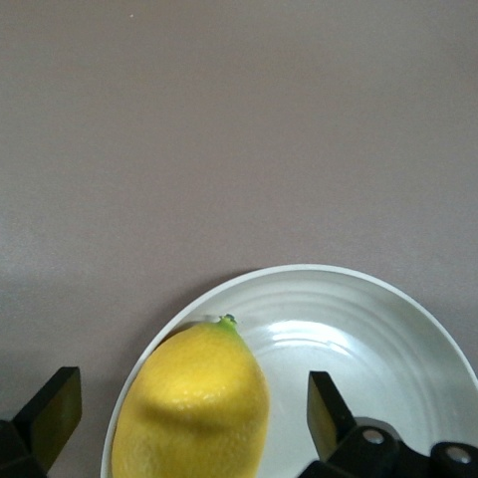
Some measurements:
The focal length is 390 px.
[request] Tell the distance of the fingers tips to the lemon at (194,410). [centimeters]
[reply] 2.1
